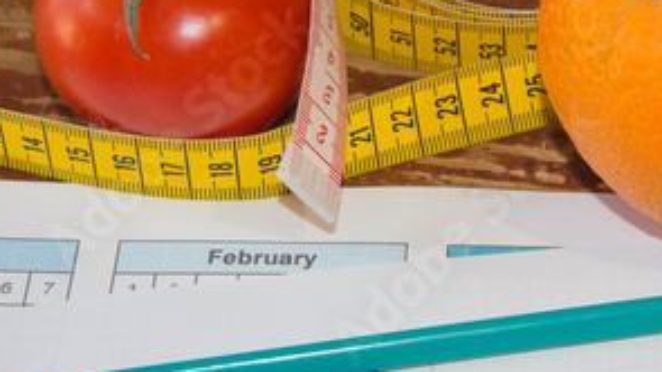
[INFO] sensor-to-surface at <286, 272> distance: 42.4 cm.
[INFO] depth to the teal pencil: 40.6 cm.
[INFO] camera depth of the red tomato: 42.3 cm.
[INFO] lens-to-surface at <108, 153> distance: 43.6 cm.
[INFO] camera range to the surface at <396, 202>: 43.5 cm.
[INFO] depth reading for the surface at <194, 133>: 44.0 cm.
[INFO] spatial distance the red tomato located at <178, 28> to the teal pencil located at <488, 337>: 9.4 cm.
